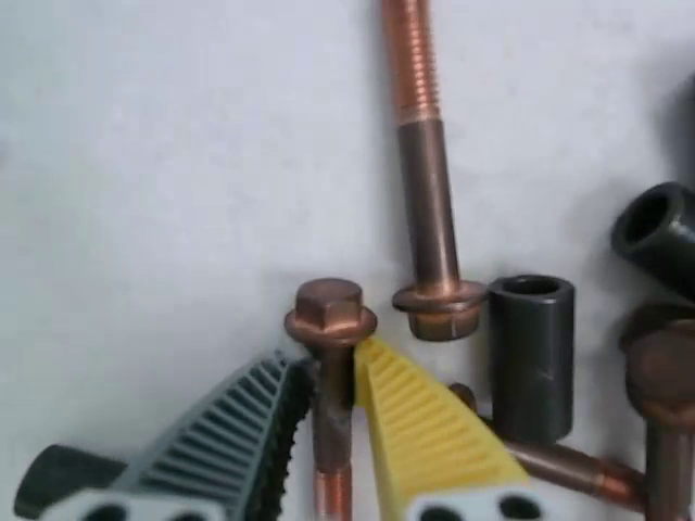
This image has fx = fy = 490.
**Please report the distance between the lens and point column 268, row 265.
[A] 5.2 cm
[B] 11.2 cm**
B

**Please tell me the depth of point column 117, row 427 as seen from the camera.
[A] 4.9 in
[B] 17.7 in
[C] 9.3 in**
A

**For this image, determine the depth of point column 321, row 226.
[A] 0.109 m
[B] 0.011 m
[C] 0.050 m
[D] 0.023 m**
A

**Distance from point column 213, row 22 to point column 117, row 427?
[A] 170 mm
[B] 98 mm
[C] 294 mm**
B

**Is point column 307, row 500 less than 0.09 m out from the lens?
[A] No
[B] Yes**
A

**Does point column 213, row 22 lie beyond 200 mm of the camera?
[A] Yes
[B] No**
B

